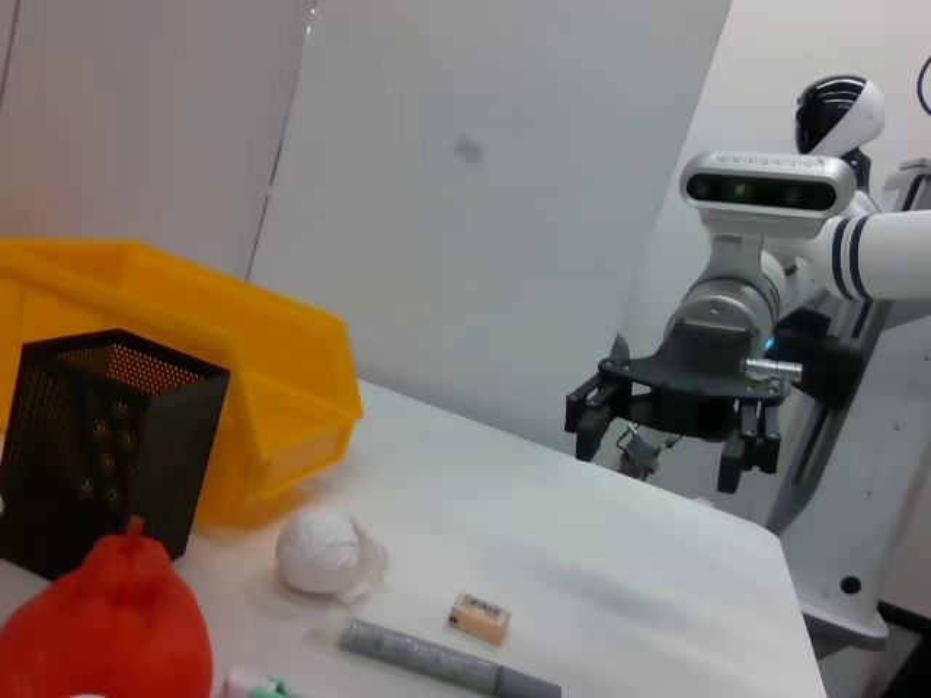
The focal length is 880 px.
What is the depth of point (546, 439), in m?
0.943
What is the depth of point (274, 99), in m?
0.888
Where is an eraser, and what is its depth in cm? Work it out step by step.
Position in the image: (480, 617)
Endpoints: (453, 608), (507, 630)
Apparent size = √((507 - 453)² + (630 - 608)²) = 58 px
True size ≈ 3.2 cm
Distance = focal length × true size / apparent size = 880 × 3.2 / 58 = 48.6 cm
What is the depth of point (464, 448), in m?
0.814
